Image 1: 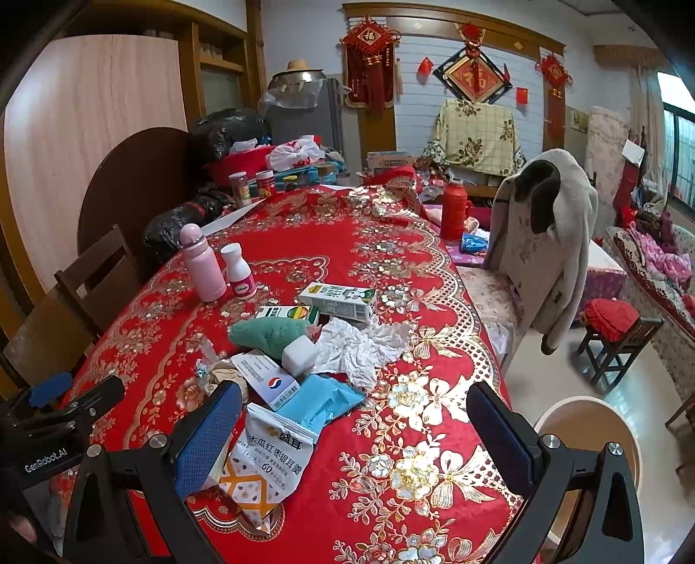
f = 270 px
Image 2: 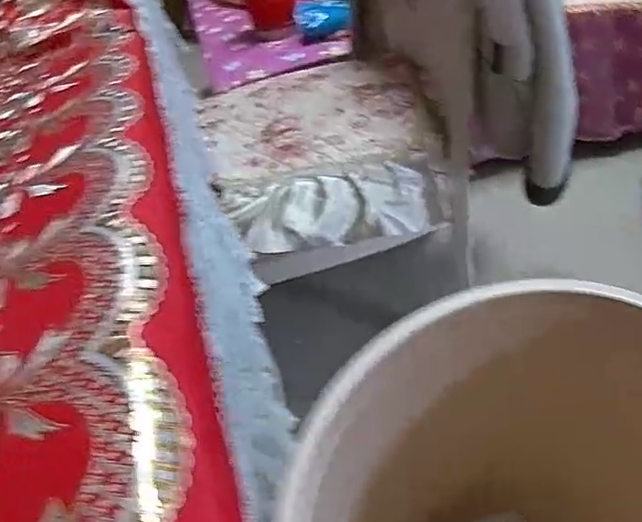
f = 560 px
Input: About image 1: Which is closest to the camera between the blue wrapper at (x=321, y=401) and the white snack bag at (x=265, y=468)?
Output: The white snack bag.
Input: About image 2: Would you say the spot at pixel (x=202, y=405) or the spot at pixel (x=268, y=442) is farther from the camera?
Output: The spot at pixel (x=268, y=442).
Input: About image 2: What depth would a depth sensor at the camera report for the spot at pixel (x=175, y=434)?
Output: Around 22.3 cm.
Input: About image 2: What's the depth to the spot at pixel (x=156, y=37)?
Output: Around 68.0 cm.
